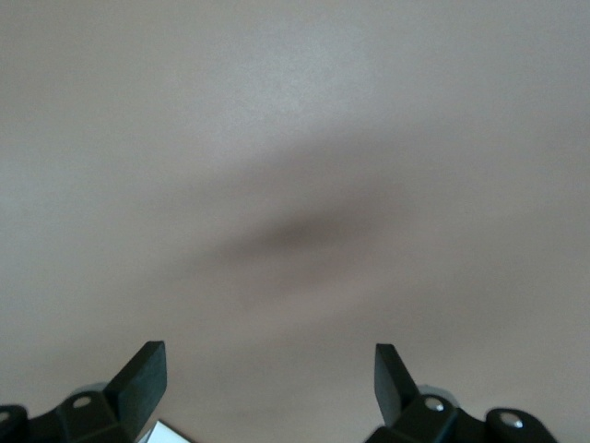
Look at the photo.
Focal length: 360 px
- Tell me if the spot at pixel (294, 225) is nearer to the camera than 900 millimeters. True or false?
- true
- The spot at pixel (403, 187) is how far from the camera?
- 379 millimeters
- The spot at pixel (367, 92) is less than 200 millimeters from camera, true? True or false?
- false
- Find the distance between the spot at pixel (300, 329) and the spot at pixel (245, 293).
- 79 millimeters
- What is the Euclidean distance between the spot at pixel (294, 225) and the spot at pixel (367, 92)?
- 156 millimeters
